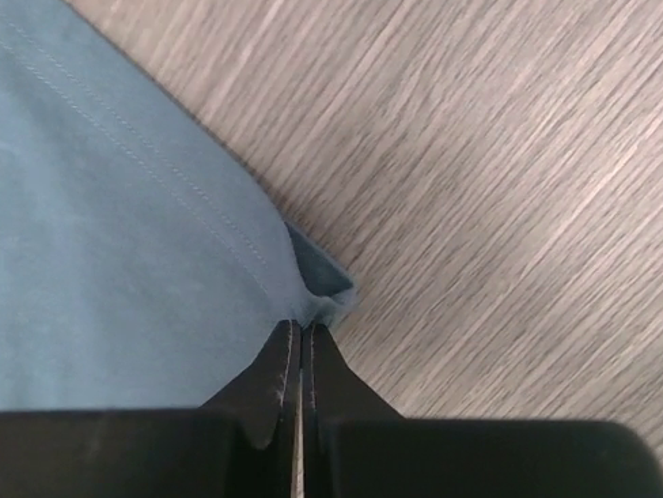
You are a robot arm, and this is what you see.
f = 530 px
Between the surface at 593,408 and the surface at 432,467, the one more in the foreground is the surface at 432,467.
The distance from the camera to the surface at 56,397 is 18 cm.
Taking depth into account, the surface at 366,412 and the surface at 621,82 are 11 cm apart.
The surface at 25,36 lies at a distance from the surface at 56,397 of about 12 cm.
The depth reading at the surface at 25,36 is 16 cm.
